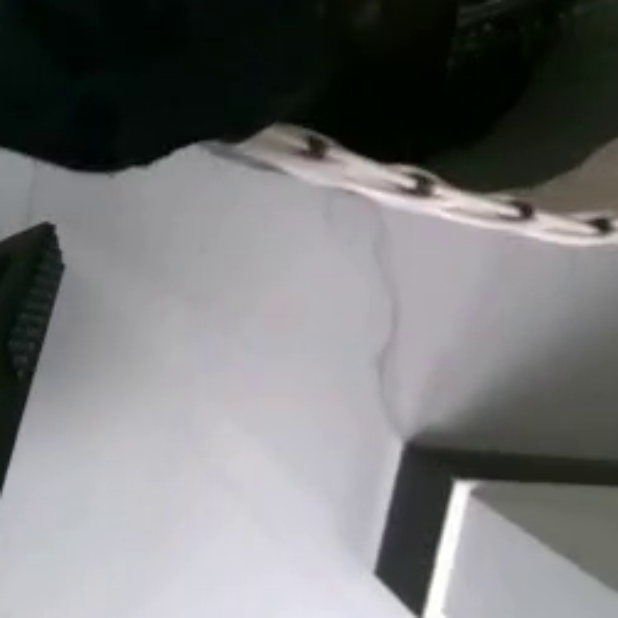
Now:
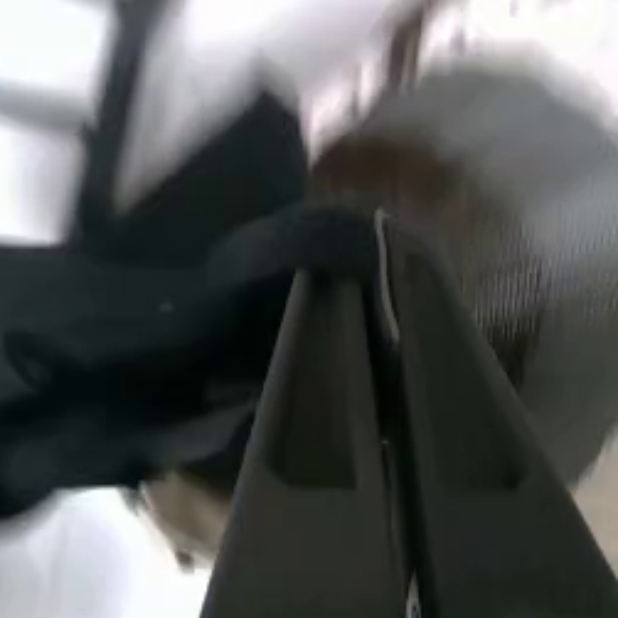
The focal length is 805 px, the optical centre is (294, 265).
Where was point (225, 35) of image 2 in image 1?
out of view
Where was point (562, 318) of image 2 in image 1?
out of view
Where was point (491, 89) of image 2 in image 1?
out of view
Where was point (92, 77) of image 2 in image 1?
out of view
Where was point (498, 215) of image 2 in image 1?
out of view
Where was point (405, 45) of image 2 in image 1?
out of view
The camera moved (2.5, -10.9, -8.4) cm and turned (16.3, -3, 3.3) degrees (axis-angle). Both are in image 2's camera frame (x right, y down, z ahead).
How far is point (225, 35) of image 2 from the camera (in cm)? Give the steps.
Match in image 1: out of view, so can't triangulate
Estimated depth ≈ 82.0 cm
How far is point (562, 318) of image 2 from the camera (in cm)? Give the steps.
Match in image 1: out of view, so can't triangulate
Estimated depth ≈ 70.9 cm
